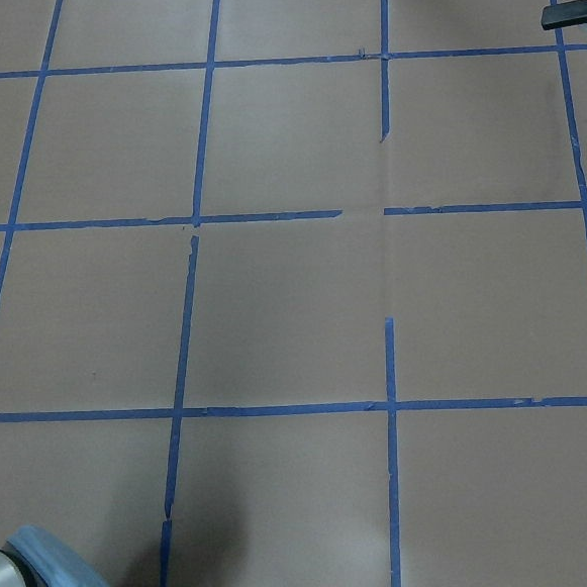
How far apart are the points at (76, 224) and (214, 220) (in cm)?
17.8
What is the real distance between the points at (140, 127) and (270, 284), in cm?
29.6
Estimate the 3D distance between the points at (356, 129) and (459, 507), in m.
0.48
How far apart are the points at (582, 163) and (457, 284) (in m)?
0.23
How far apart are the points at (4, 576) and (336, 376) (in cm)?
38.2
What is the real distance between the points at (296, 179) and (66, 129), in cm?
33.0
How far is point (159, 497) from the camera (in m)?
0.76
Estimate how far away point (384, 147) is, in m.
0.92
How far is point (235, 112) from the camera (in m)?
0.95
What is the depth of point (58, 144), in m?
0.95
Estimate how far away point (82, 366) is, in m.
0.83
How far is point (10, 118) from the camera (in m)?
0.98
